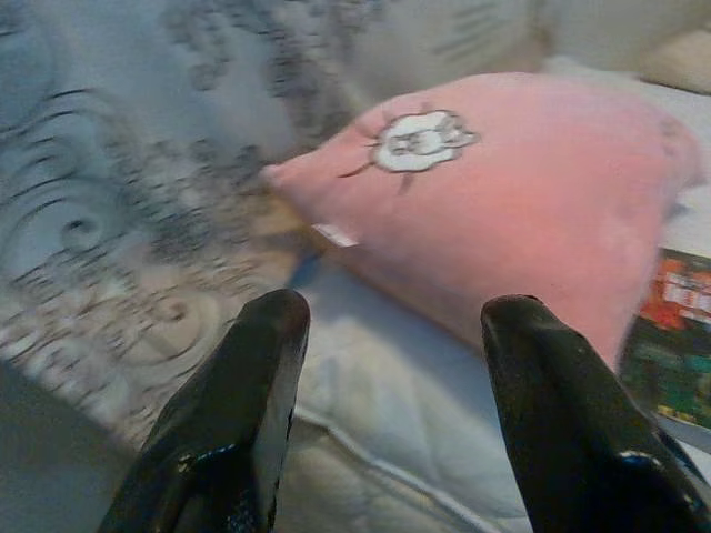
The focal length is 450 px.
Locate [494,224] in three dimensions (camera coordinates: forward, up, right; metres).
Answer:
(0.293, 0.028, 0.087)

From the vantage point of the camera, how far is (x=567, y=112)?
14.39 inches

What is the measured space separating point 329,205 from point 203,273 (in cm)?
12.4

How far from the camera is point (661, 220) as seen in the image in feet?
1.073

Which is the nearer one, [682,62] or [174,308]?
[174,308]

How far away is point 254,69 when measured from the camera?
1.298ft

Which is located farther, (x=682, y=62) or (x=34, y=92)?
(x=682, y=62)

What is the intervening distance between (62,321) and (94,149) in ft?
0.374

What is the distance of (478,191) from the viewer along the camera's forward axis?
1.005 feet

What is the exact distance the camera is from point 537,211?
299 millimetres

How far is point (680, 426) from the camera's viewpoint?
0.963ft

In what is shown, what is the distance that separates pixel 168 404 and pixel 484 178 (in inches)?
11.21

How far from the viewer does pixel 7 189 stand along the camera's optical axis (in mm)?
263

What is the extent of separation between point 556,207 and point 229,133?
269 mm

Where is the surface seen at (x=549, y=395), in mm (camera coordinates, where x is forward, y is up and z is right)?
(69, -19, 29)

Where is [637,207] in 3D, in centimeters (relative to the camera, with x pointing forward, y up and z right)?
(32.0, 4.4, 19.7)

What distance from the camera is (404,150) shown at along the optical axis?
33.6cm

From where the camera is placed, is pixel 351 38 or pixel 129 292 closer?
pixel 129 292

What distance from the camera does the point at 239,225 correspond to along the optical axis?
16.70 inches

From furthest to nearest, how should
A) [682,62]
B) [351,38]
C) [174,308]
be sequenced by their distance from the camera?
1. [682,62]
2. [351,38]
3. [174,308]

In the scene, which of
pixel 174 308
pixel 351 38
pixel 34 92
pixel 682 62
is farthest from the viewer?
pixel 682 62

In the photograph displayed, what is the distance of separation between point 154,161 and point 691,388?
413 millimetres

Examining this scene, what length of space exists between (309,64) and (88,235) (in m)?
0.270
